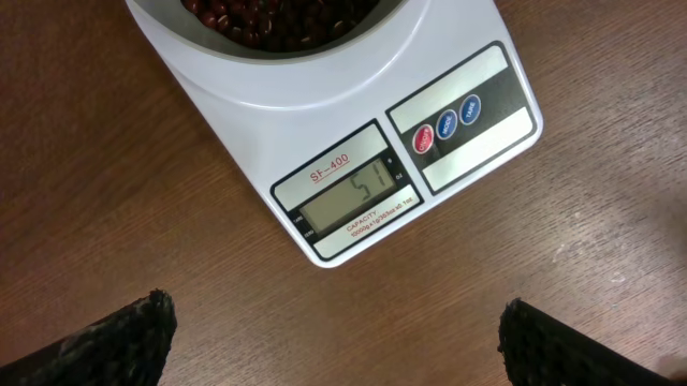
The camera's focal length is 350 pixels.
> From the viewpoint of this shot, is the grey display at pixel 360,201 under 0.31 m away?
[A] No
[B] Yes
[B] Yes
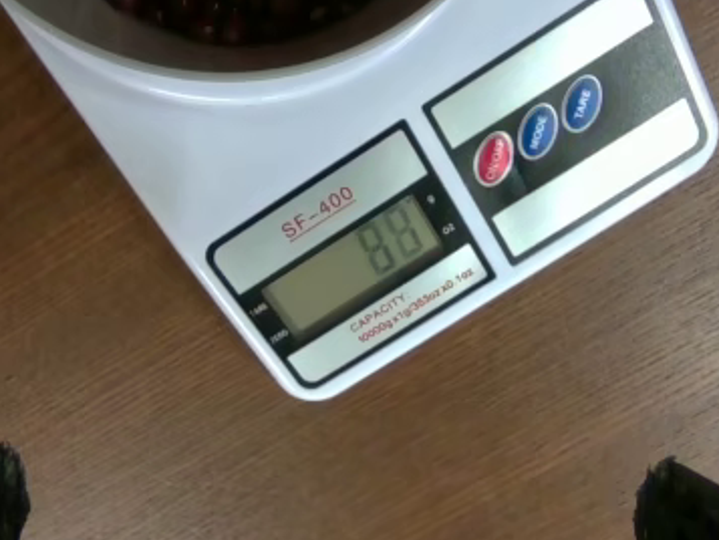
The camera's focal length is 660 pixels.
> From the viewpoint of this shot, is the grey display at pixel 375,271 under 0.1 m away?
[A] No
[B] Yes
[A] No
